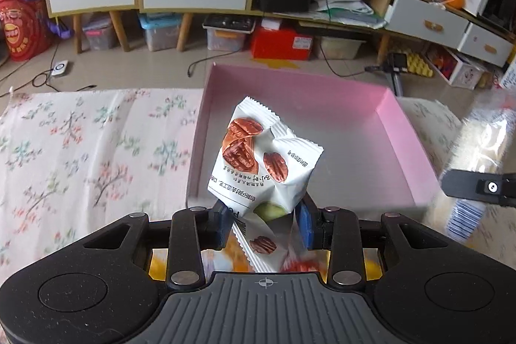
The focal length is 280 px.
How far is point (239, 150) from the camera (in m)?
0.12
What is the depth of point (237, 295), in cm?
5.4
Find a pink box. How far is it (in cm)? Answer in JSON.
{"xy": [372, 169], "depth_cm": 30.8}
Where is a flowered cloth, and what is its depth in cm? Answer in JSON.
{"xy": [63, 164], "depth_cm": 24.3}
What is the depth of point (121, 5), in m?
0.80
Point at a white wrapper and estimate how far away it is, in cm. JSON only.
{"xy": [263, 167], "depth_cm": 11.6}
